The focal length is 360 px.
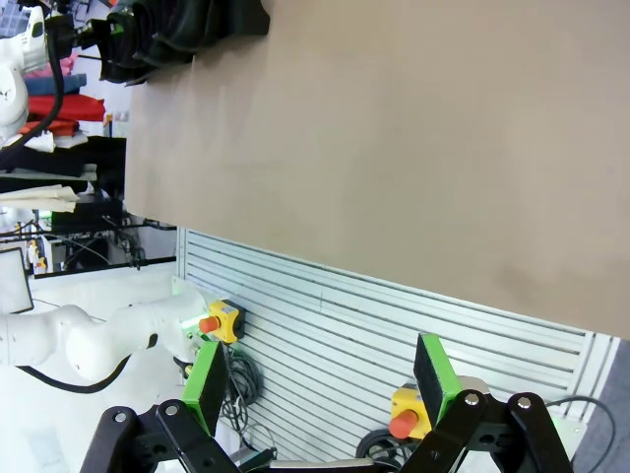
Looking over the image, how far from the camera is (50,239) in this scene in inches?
95.31

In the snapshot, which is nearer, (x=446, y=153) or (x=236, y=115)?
(x=446, y=153)

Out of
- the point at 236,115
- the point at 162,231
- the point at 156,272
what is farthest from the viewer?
the point at 162,231

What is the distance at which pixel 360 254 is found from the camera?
1.530ft

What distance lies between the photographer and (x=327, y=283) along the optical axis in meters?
0.675

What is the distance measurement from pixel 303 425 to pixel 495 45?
2.662 feet

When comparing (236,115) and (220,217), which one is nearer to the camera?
(236,115)

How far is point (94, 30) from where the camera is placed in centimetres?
50.9

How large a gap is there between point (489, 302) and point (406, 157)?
197mm

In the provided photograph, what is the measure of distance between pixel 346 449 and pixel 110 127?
3253mm

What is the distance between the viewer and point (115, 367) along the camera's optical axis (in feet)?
2.290

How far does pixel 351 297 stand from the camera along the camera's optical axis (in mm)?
645

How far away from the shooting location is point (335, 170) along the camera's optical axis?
47.7cm

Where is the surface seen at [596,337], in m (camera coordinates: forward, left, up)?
(0.389, -0.406, -0.135)

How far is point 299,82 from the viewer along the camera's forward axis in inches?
19.51

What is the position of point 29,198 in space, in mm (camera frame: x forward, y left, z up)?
(1341, 1401, 222)

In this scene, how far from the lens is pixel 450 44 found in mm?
357

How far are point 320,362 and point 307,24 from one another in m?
0.624

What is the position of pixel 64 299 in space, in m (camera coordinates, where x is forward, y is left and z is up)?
(0.916, 0.782, -0.172)

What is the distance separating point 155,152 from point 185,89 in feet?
0.588

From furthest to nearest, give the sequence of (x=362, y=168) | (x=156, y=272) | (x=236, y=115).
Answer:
(x=156, y=272) → (x=236, y=115) → (x=362, y=168)

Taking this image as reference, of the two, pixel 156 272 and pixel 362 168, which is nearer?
pixel 362 168

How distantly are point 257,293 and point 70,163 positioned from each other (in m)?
1.403
